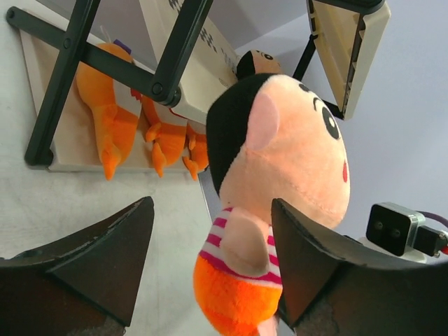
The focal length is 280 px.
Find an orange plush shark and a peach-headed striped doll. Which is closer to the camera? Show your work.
Orange plush shark: at (114, 104), depth ≈ 41.5 cm
Peach-headed striped doll: at (276, 143), depth ≈ 16.0 cm
Depths: 16.0 < 41.5
Closer: peach-headed striped doll
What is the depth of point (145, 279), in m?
0.473
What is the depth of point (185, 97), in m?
0.296
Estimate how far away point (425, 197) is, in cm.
64.2
